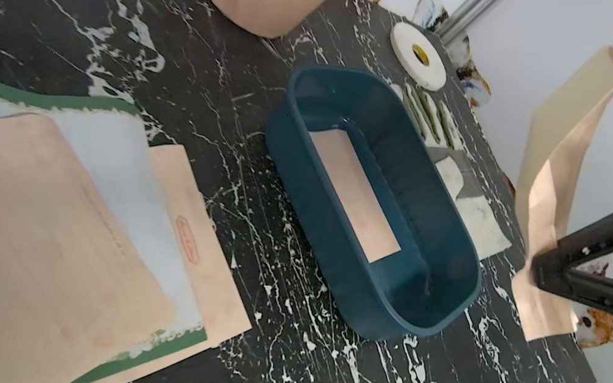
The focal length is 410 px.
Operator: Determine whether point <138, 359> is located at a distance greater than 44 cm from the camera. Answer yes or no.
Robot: no
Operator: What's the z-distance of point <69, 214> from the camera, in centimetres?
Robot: 26.6 cm
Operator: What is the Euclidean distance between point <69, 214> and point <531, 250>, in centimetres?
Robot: 25.3 cm
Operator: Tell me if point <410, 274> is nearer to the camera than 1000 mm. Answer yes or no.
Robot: yes
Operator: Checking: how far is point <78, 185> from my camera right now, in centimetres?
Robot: 27.7 cm
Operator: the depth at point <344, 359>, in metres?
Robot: 0.332 m
